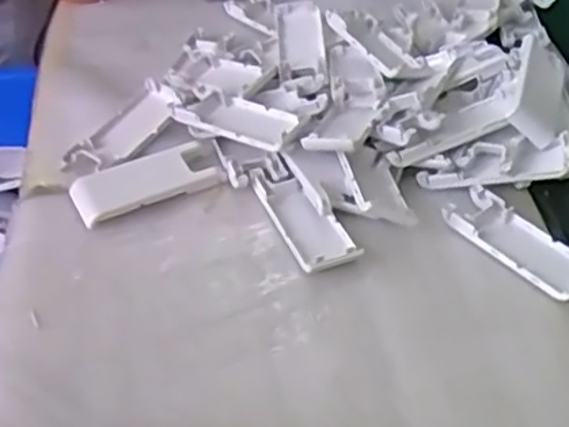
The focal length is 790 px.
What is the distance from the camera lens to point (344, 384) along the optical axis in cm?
43.7

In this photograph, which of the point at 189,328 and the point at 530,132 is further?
the point at 530,132

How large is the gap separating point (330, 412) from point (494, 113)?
0.255m

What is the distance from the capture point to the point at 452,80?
23.33 inches

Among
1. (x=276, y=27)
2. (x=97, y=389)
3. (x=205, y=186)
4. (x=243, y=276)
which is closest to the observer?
(x=97, y=389)

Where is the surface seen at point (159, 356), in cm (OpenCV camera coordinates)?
(-7.2, 8.3, 45.7)

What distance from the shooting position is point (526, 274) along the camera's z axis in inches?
19.43

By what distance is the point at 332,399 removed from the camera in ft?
1.408

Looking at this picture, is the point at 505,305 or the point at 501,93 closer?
the point at 505,305

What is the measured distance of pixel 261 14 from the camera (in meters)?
0.750

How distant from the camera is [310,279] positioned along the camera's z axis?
0.495 meters

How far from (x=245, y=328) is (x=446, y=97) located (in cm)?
24.3

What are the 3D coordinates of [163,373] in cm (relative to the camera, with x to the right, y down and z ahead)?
(-6.9, 9.1, 44.9)

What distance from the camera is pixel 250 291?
0.486m

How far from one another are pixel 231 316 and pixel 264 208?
0.088 metres

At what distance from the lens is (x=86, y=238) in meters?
0.518

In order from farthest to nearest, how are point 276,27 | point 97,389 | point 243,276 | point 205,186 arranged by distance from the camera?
point 276,27
point 205,186
point 243,276
point 97,389

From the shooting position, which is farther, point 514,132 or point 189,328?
point 514,132

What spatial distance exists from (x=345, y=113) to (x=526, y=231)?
0.510 feet

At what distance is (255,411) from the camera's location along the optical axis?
1.395 feet

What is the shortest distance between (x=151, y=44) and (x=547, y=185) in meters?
0.347

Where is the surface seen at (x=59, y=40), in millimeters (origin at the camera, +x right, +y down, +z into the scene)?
(-200, -154, 700)

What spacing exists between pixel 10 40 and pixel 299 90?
14.26 inches
